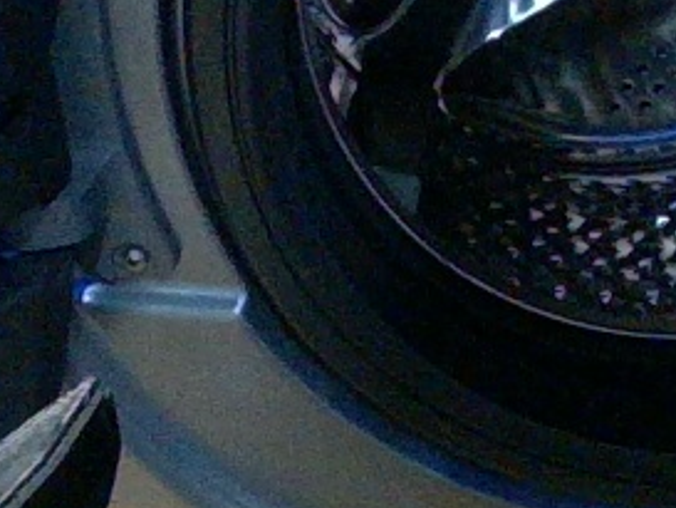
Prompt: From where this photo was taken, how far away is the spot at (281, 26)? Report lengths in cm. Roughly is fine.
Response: 31 cm.

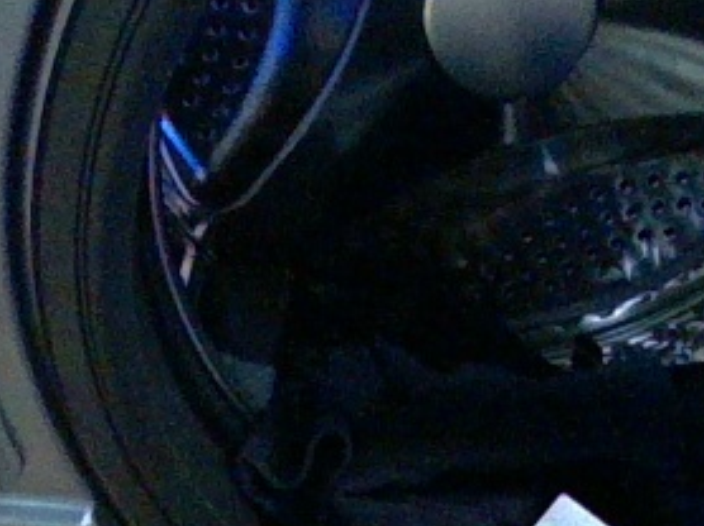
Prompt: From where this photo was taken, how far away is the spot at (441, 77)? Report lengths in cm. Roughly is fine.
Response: 73 cm.

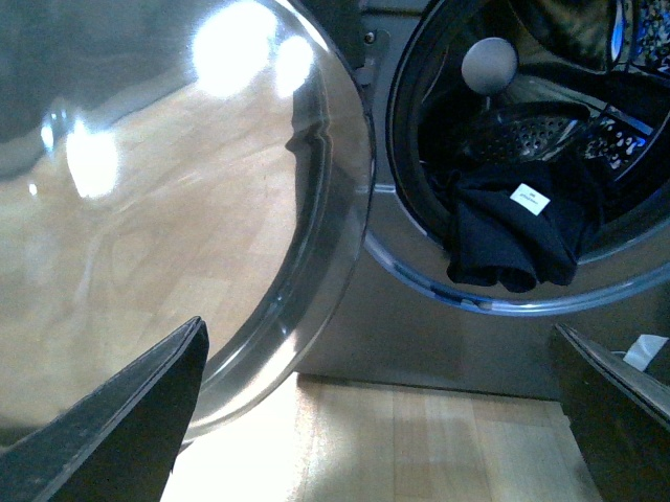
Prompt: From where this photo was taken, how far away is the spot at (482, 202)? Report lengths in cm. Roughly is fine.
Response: 53 cm.

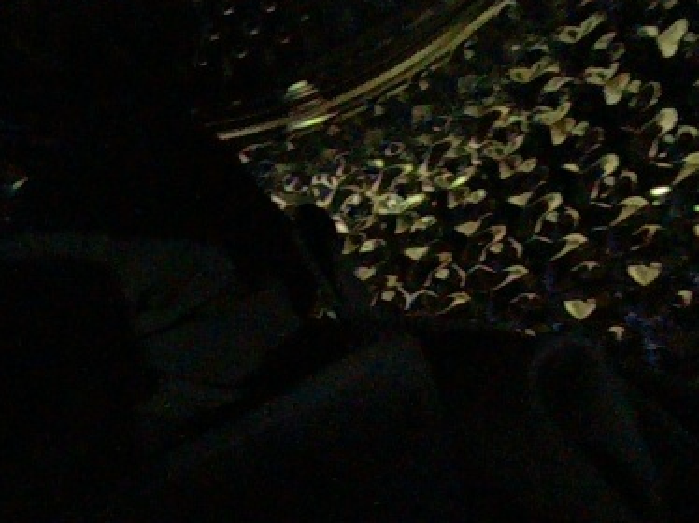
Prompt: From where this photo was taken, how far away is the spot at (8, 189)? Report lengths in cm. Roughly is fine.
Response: 39 cm.

